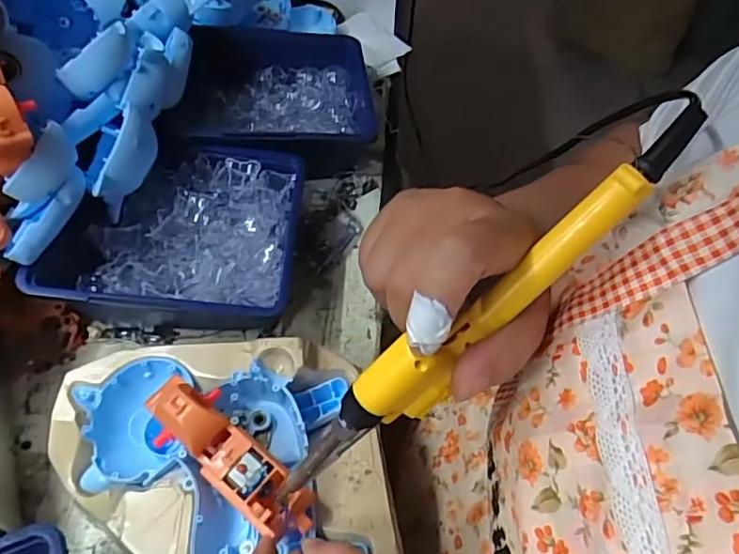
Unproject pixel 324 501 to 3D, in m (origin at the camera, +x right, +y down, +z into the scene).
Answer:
(-0.025, 0.124, 0.311)

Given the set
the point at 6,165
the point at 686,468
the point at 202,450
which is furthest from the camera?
the point at 6,165

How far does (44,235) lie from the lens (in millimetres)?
342

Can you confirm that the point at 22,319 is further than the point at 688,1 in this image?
No

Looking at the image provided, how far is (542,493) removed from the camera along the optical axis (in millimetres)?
233

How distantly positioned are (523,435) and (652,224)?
0.105 metres

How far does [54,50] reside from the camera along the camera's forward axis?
1.292 ft

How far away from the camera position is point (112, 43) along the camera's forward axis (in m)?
0.364

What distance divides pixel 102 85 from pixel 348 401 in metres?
0.281

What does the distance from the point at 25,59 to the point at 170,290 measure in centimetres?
17.9

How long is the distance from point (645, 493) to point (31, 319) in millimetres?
391

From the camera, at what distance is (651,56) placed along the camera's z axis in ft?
5.369

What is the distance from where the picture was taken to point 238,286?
1.288 feet

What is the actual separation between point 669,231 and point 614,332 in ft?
0.152

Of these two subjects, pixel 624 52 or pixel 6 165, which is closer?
pixel 6 165

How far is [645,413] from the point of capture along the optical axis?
0.209 m

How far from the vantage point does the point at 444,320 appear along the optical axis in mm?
207

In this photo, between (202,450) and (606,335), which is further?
(202,450)

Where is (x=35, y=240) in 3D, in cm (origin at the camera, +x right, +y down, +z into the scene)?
(-20.2, -2.2, 34.0)

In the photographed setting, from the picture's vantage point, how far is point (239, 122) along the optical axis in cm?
48.2

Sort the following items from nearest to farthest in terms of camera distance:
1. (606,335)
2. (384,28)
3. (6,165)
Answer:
1. (606,335)
2. (6,165)
3. (384,28)

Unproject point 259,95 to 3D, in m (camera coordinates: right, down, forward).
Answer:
(-0.100, -0.164, 0.508)

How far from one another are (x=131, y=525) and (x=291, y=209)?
23.5 centimetres
